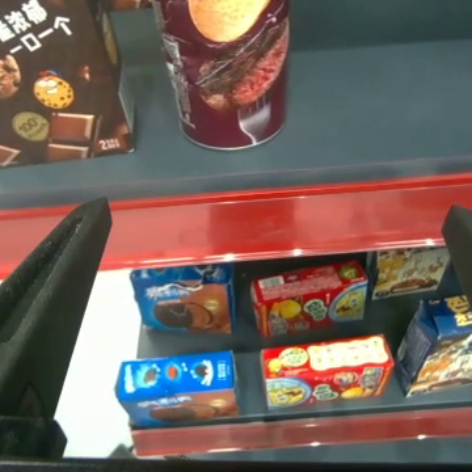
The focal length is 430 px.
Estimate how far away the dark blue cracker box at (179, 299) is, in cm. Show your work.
Real size ~ 14.0 cm
Opposite edges: (136, 302), (232, 297)
Size in pixels = sqrt((232 - 136)**2 + (302 - 297)**2) = 96 px
Depth = focal length * real size / size in pixels = 430 * 14.0 / 96 = 62.7 cm
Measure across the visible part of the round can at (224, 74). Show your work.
Real size ~ 6.3 cm
Opposite edges: (169, 74), (286, 74)
Size in pixels = 286 - 169 = 117 px
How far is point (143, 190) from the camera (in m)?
0.24
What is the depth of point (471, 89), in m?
0.28
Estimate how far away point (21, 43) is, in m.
0.20
